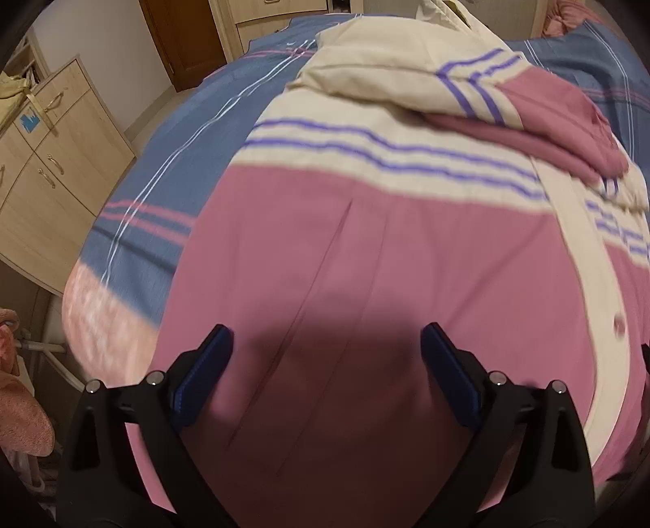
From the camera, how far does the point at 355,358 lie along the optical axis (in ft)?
0.324

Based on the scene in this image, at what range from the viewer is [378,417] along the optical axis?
3.46 inches

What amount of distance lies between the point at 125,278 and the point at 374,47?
236 millimetres

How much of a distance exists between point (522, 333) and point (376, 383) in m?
0.079

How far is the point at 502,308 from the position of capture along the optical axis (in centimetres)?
9.8

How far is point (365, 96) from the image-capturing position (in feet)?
0.475

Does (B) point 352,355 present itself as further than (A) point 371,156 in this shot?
No

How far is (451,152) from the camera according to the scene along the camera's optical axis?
5.10 inches

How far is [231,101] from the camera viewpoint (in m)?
0.212

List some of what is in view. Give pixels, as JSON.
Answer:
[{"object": "cream button placket", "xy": [581, 260]}, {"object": "light wooden cabinet", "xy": [49, 170]}, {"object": "blue sticker", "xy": [30, 122]}]

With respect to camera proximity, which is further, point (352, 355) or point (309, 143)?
point (309, 143)

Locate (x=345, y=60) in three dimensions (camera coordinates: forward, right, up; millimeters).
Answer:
(143, 15, 148)

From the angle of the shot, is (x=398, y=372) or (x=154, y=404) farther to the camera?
(x=398, y=372)

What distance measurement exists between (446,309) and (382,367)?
0.039m

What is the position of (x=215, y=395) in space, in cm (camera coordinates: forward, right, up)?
(9.3, -4.9, -6.2)

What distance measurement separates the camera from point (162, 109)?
130.2 cm

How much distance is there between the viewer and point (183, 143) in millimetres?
173
